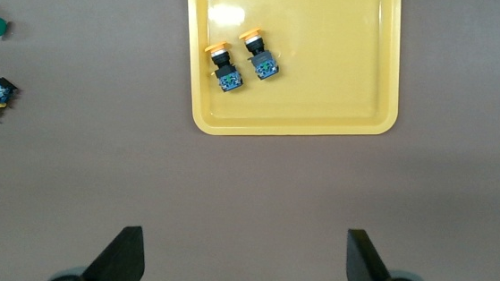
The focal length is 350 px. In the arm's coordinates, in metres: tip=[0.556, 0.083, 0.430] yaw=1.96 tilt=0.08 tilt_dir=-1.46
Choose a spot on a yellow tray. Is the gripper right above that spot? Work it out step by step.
Yellow tray: at (342, 91)
Going straight down, the gripper lands at: (281, 122)
Gap right in the image: about 0.103 m
Gap up in the image: about 0.050 m
Image right, in the arm's axes = (cos(yaw), sin(yaw)) = (cos(1.96), sin(1.96)) = (-0.379, 0.925)
Image up, in the arm's axes = (-sin(yaw), cos(yaw)) = (-0.925, -0.379)
Move = gap right * image right + gap up * image up = 0.103 * (-0.379, 0.925) + 0.050 * (-0.925, -0.379) = (-0.085, 0.076) m
Target = tip + move = (0.556, 0.083) + (-0.085, 0.076) = (0.471, 0.159) m
Length of the move = sqrt((-0.085)^2 + 0.076^2) = 0.114 m
Lined up (within 0.02 m)? 0.114 >= 0.02, so no
